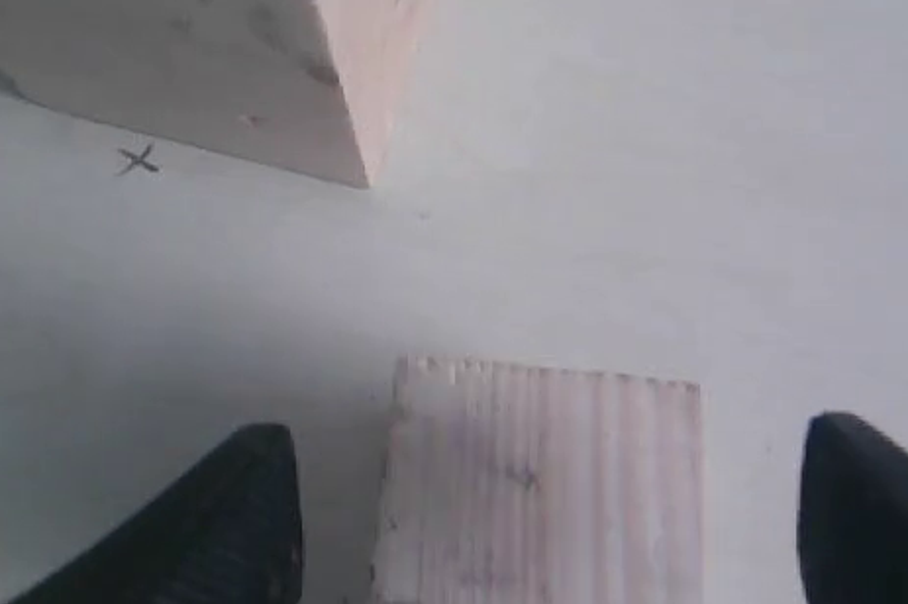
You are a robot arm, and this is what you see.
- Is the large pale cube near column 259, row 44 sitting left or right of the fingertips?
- Left
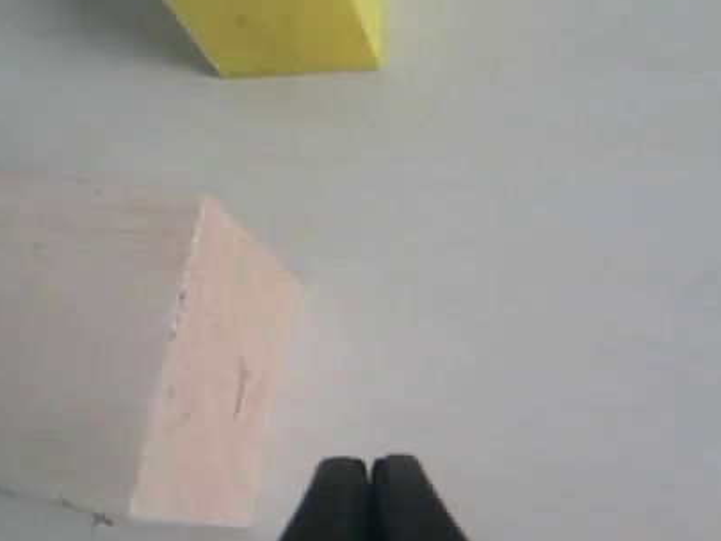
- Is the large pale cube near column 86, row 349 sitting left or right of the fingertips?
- Left
